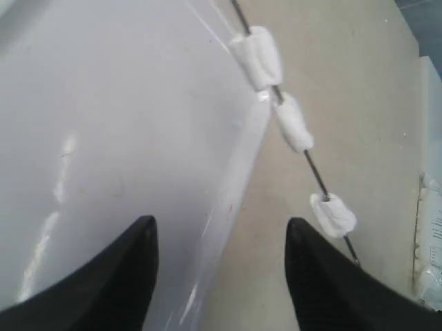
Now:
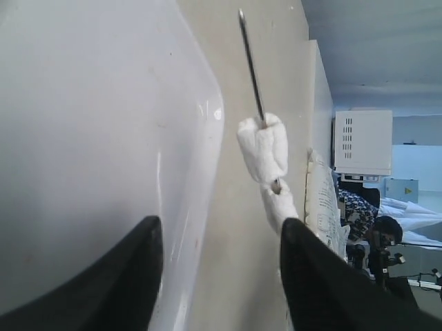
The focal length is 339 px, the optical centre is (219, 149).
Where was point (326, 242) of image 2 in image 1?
[440, 281]
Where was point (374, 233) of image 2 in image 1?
out of view
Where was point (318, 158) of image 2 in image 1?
[432, 184]
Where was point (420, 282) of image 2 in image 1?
out of view
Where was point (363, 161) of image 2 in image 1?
out of view
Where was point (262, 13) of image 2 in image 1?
[339, 20]
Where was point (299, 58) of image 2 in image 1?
[402, 72]
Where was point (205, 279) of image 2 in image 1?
[245, 249]
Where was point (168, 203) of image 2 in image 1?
[201, 161]
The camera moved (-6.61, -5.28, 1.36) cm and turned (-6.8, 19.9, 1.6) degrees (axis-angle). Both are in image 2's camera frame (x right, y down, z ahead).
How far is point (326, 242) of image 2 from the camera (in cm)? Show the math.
Match in image 1: (440, 281)
Lens distortion: small
Corrected for the turn = (440, 281) rotated by (6.8, -19.9, -1.6) degrees = (296, 218)
Parallax in x = 296 − 326 = -30 px
Pixels from centre = 296 − 219 = 77 px
Depth = (focal length × move right − pixels from centre × move ahead) ÷ parallax = (339 × (-6.61) − 77 × 1.36) ÷ (-30) = (-2240.79 − 104.72) ÷ (-30) = -2345.51 ÷ (-30) = 78.2 cm
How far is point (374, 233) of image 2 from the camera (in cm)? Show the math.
Match in image 1: out of view, so can't triangulate
Depth by eye ≈ 156.6 cm
